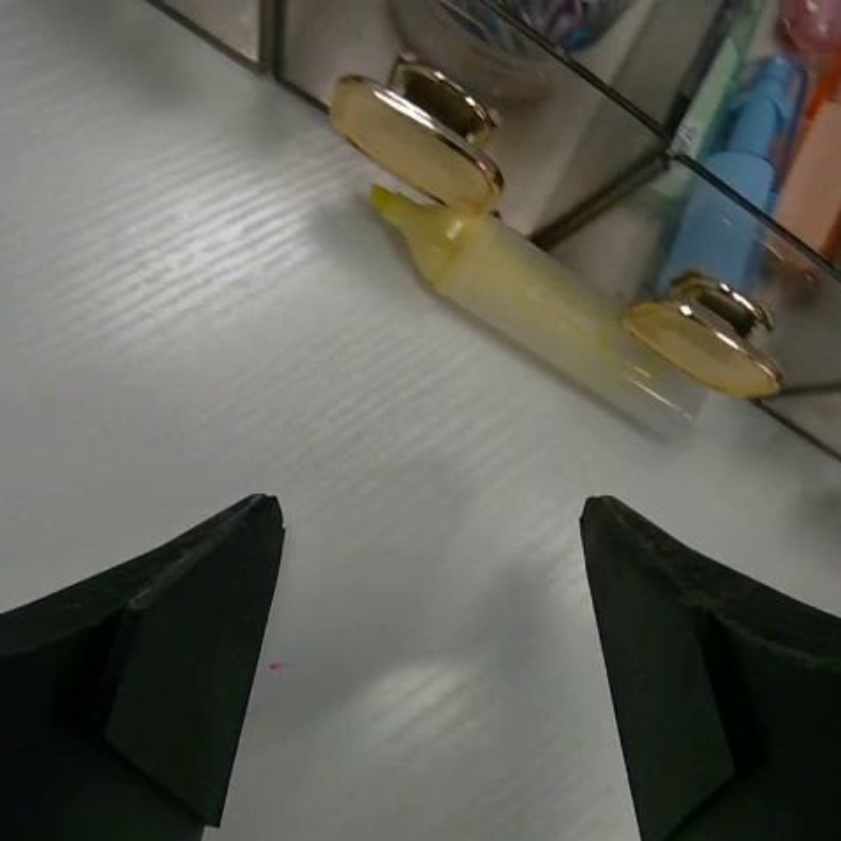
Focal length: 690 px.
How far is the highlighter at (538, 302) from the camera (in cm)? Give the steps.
Physical size ≈ 10.0 cm
Edge pixels: (372, 193), (698, 407)
Size in the image = √((698 − 372)² + (407 − 193)²) = 390 px
Distance = focal length × physical size / size in the image = 690 × 10.0 / 390 = 17.7 cm
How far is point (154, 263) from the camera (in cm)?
15.2
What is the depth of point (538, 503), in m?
0.177
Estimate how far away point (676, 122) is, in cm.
12.0
